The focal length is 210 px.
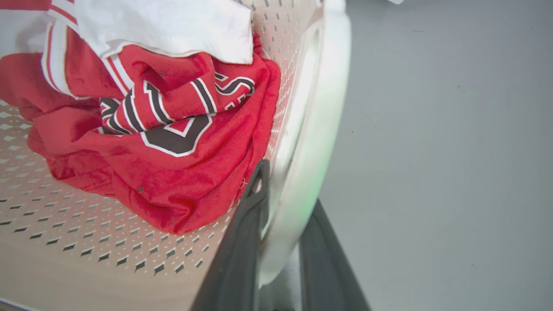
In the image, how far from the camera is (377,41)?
396 millimetres

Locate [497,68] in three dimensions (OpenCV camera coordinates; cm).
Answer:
(44.5, -16.9, 40.0)

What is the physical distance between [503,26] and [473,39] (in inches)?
2.96

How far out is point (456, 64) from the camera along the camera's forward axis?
401 mm

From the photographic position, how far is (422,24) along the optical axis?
39.6 centimetres

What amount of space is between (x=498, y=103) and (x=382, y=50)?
264mm

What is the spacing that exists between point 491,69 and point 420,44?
0.514 feet

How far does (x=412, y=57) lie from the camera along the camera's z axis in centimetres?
39.9

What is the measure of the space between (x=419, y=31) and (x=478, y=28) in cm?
12.4

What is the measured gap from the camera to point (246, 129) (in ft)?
0.68

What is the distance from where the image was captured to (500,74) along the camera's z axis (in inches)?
15.79

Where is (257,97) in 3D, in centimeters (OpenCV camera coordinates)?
(-1.7, -5.5, 21.2)

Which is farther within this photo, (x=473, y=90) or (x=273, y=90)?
(x=473, y=90)

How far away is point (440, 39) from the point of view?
1.304 feet

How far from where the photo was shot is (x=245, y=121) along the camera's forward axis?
0.678ft

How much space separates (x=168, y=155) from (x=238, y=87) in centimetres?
8.8

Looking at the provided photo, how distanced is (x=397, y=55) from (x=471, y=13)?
17.7 cm

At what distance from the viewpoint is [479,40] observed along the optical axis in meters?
0.40

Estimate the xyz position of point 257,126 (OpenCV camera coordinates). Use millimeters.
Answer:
(-17, -26, 212)
